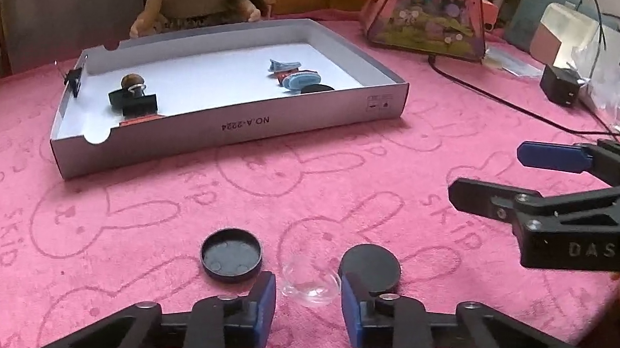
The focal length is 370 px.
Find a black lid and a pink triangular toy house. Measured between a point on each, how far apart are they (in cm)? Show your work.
Black lid: at (231, 253), depth ≈ 20.1 cm
Pink triangular toy house: at (425, 1), depth ≈ 46.7 cm
Gap in the image plane ≈ 36.9 cm
Depth gap = 46.7 − 20.1 = 26.6 cm
Total distance = √(gap in the image plane² + depth gap²) = √(36.9² + 26.6²) = 45.5 cm
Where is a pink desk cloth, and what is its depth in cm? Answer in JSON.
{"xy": [22, 258], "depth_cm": 18.0}
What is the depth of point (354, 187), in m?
0.26
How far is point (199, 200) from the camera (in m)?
0.23
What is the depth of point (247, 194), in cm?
24.2
